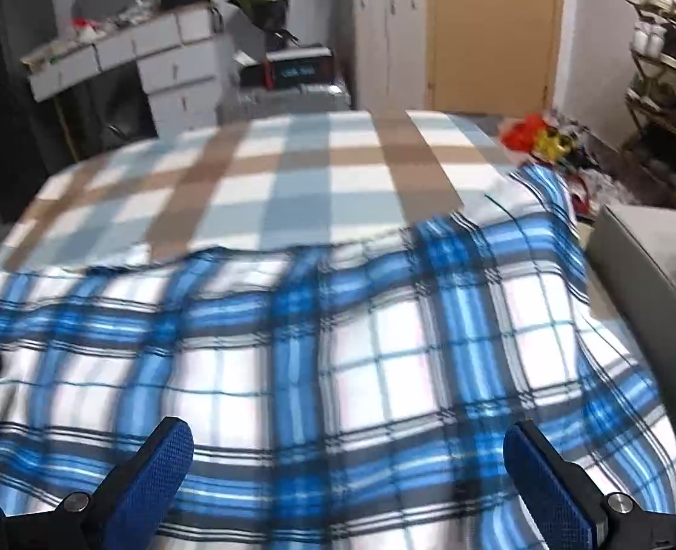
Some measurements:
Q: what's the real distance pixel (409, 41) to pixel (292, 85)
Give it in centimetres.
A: 49.1 cm
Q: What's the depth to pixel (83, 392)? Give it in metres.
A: 0.163 m
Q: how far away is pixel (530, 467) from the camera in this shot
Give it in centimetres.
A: 8.1 cm
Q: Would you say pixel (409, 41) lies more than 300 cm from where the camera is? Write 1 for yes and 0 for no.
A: 0
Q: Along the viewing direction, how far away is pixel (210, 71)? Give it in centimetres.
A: 132.6 cm
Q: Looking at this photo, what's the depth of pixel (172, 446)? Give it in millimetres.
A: 93 mm
